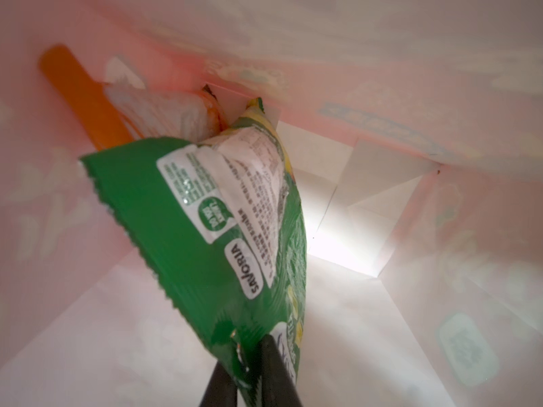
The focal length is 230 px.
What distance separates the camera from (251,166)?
0.327ft

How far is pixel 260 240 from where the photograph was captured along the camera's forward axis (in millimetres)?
89

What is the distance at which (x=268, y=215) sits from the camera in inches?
3.96

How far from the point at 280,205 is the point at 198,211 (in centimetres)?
6.5

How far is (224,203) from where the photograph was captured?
3.06 inches

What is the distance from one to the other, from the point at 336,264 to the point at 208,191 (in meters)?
0.219

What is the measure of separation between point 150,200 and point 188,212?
0.011m

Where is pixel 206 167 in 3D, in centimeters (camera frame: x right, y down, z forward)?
(-2.2, -1.1, 7.6)

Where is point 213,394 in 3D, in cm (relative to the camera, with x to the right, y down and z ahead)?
(-1.6, 5.1, 6.1)

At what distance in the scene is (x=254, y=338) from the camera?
7.9cm

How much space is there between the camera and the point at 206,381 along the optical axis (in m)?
0.138

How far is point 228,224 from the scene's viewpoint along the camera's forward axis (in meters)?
0.077

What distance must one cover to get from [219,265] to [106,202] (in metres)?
0.036

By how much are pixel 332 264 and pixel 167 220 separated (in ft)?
0.746

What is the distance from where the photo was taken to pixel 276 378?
6.7 cm

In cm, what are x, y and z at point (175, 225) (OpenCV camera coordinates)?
(-2.8, 0.6, 6.3)

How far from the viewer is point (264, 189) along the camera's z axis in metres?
0.102
